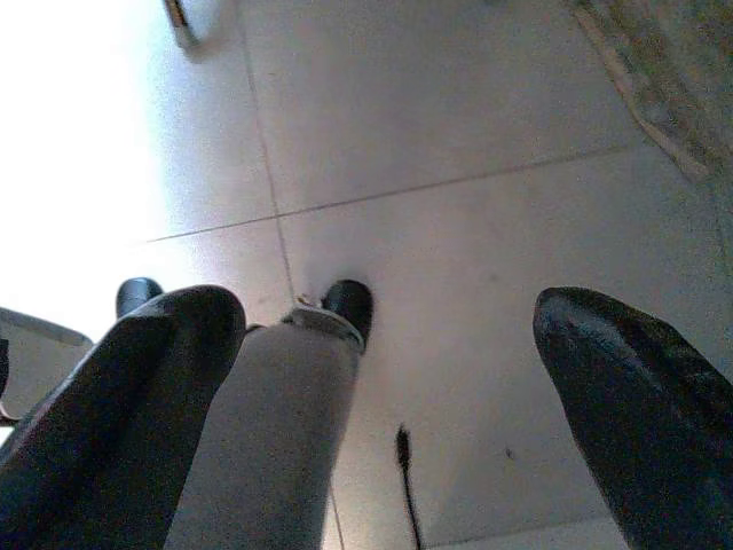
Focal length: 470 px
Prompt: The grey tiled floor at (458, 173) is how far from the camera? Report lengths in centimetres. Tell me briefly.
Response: The distance between the lens and the grey tiled floor at (458, 173) is 61.4 centimetres.

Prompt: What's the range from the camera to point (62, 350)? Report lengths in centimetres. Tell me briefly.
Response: Point (62, 350) sits 40.5 centimetres from the camera.

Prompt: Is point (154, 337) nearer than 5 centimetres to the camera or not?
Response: No.

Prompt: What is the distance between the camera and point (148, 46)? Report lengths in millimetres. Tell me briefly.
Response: Seen from the camera, point (148, 46) lies at a depth of 609 millimetres.

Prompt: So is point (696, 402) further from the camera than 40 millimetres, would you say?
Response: Yes.

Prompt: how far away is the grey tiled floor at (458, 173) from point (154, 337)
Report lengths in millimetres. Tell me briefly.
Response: Measured in 3D, the distance from point (154, 337) to the grey tiled floor at (458, 173) is 582 millimetres.

